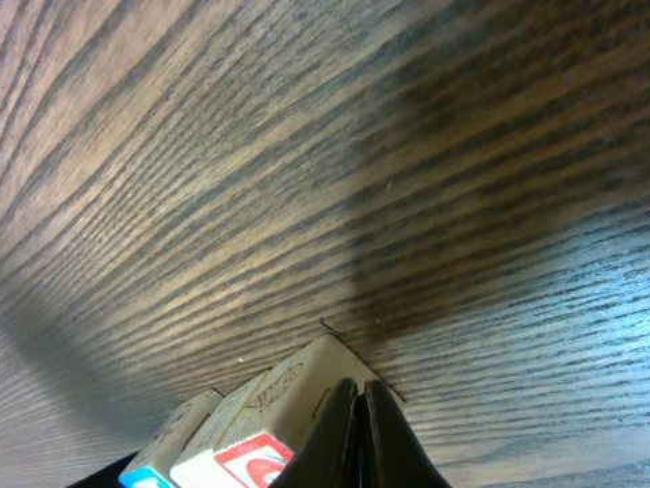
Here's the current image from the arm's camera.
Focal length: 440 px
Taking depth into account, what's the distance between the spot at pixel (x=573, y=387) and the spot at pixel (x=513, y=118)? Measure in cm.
The distance is about 5.9 cm.
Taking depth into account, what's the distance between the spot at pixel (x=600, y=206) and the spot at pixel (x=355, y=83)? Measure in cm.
The distance is about 4.6 cm.
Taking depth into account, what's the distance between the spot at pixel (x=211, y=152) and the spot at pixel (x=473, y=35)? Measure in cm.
The distance is about 5.9 cm.
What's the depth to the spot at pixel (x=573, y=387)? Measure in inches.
It's about 3.5 in away.
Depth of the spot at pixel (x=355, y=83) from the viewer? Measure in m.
It's 0.076 m away.
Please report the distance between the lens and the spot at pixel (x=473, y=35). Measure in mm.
Roughly 64 mm.
